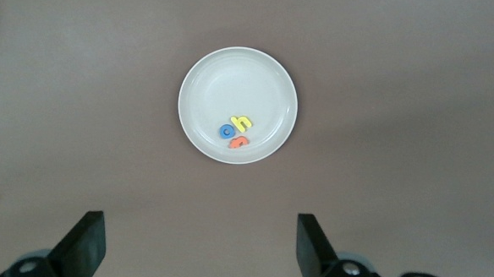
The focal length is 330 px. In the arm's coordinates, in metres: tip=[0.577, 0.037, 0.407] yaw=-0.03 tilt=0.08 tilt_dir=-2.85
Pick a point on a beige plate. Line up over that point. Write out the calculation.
Beige plate: at (232, 84)
Going straight down, the gripper lands at: (234, 103)
Offset right in the picture ≈ -0.003 m
Offset up in the picture ≈ 0.034 m
Picture right, in the arm's axes = (cos(yaw), sin(yaw)) = (cos(-0.03), sin(-0.03)) = (1.000, -0.030)
Picture up, in the arm's axes = (-sin(yaw), cos(yaw)) = (0.030, 1.000)
Move = offset right · picture right + offset up · picture up = -0.003 · (1.000, -0.030) + 0.034 · (0.030, 1.000) = (-0.002, 0.034) m
Goal = tip + move = (0.577, 0.037) + (-0.002, 0.034) = (0.575, 0.071) m
Length of the move = √((-0.002)² + 0.034²) = 0.034 m
Already lined up (within 0.02 m)? 0.034 ≥ 0.02, so no
